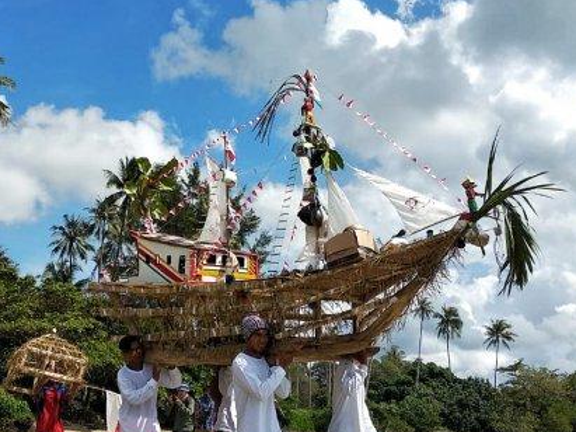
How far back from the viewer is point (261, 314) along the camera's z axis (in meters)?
9.80

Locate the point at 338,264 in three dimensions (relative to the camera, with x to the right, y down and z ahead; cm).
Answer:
(63, 61, 967)

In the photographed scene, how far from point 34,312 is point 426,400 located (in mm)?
37326

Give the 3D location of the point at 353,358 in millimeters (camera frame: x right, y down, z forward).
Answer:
(767, 1677, 9054)

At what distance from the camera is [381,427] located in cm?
5500

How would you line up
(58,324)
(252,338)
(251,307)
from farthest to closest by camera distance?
1. (58,324)
2. (251,307)
3. (252,338)

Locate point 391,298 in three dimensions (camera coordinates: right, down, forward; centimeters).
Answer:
(127, 102, 956)

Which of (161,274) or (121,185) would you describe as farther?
(121,185)

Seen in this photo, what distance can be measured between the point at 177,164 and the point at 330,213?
313 cm

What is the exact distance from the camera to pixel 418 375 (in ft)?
219

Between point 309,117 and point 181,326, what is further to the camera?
point 309,117

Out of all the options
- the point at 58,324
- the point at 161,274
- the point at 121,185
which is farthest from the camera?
the point at 121,185

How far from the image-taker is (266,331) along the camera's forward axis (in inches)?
238

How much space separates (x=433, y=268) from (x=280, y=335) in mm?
2067

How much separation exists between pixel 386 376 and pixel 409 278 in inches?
2344

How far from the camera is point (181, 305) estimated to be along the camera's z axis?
10.5 metres

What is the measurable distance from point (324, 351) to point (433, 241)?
1.88 m

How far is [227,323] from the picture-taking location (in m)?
10.1

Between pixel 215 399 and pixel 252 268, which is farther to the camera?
pixel 252 268

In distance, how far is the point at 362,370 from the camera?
8.69 meters

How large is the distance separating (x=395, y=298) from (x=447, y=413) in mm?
58359

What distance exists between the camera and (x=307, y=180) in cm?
1243

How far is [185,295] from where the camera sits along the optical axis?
34.1ft
